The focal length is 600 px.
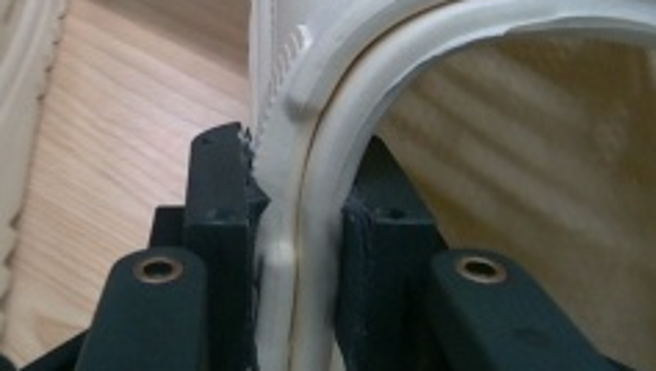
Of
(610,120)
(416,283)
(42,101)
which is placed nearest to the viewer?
(416,283)

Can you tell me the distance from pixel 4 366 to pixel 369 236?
44 mm

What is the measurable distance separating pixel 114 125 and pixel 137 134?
0.038 ft

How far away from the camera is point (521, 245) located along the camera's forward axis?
175 mm

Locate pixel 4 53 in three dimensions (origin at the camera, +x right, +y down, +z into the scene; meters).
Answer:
(-0.128, -0.052, 0.219)

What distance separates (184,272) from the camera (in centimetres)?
6.8

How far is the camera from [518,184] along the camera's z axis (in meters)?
0.18

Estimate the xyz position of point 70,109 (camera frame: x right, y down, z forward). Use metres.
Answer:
(-0.109, -0.032, 0.241)

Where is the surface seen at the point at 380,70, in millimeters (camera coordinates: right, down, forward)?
(7, -15, 79)

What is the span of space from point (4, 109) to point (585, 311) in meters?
0.20

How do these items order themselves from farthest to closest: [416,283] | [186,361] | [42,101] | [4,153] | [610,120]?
[42,101], [4,153], [610,120], [416,283], [186,361]

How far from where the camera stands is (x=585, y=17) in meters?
0.08

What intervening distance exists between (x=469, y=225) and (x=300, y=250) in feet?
0.33

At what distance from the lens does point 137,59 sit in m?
0.25

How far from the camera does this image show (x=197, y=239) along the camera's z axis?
0.07 m

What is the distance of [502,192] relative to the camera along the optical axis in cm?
17.9

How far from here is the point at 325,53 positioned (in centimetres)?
7.8

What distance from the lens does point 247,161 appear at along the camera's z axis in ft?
0.30

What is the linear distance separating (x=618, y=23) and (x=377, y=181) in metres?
0.04

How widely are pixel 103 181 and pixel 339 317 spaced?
0.539ft

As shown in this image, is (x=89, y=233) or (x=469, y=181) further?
(x=89, y=233)

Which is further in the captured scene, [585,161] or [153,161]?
[153,161]

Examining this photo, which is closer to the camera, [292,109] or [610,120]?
[292,109]
